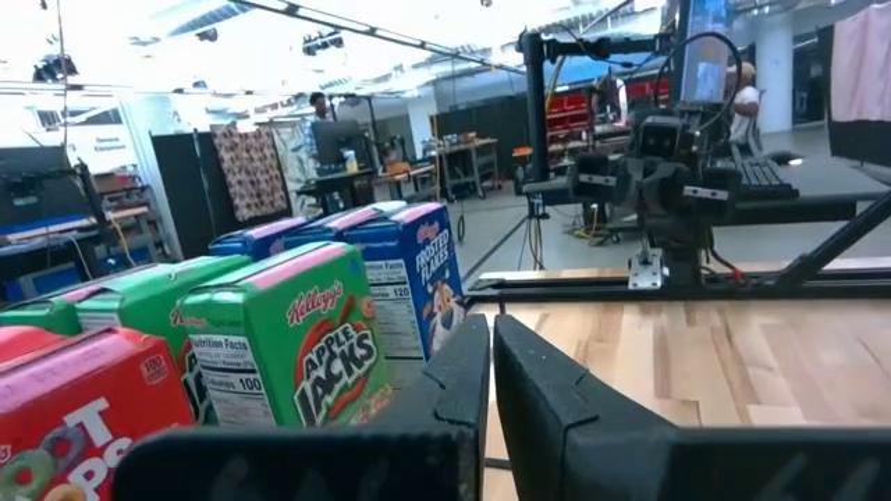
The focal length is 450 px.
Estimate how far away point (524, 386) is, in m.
0.075
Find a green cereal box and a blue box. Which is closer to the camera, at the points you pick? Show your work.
Green cereal box: pixel (280, 317), depth ≈ 19.2 cm
Blue box: pixel (258, 242), depth ≈ 31.4 cm
Compare the depths: 19.2 < 31.4
Closer: green cereal box
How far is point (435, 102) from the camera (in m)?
5.690
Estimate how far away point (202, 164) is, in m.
5.127
